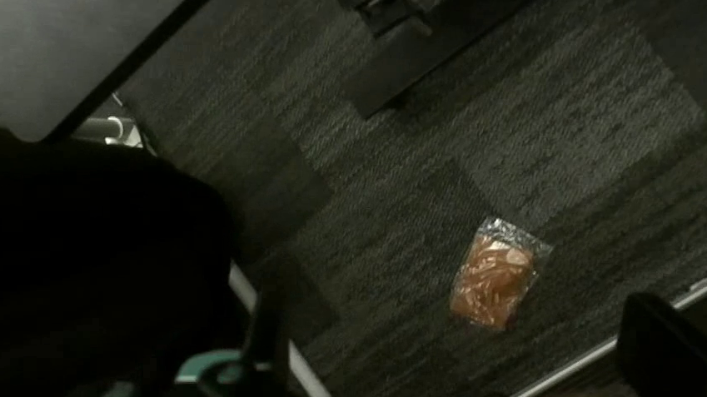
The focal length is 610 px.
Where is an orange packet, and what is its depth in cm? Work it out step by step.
Pixel: (497, 276)
Edges: (473, 323), (520, 228)
Size in the image = sqrt((520 - 473)^2 + (323 - 228)^2) = 106 px
True size: about 19.0 cm
Distance = focal length * true size / size in the image = 610 * 19.0 / 106 = 109.3 cm
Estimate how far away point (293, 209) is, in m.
1.204
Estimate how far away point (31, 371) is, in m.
0.732
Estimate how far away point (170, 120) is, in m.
1.249
